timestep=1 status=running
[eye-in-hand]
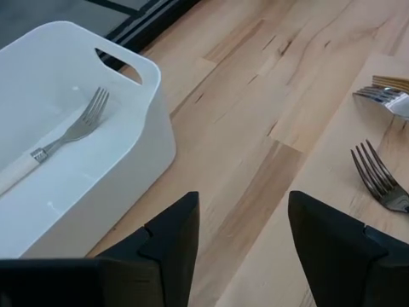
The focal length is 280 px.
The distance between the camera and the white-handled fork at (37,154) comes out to 0.251m.
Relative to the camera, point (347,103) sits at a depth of 0.243m.
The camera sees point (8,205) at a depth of 0.233m.
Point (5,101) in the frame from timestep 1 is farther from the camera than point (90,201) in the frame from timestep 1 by 0.058m.
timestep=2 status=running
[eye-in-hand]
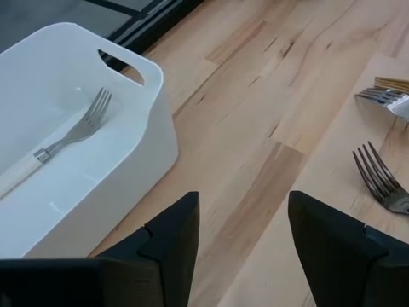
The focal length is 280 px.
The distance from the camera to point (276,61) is 0.288m.
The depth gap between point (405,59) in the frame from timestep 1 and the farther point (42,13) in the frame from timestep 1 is 1.850m.
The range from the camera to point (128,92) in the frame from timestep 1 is 0.240m.
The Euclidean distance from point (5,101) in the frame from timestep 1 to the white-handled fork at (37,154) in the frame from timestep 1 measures 0.049m.
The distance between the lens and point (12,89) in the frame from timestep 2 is 0.232m.
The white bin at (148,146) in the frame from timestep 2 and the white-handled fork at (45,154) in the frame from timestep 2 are 0.121m apart.
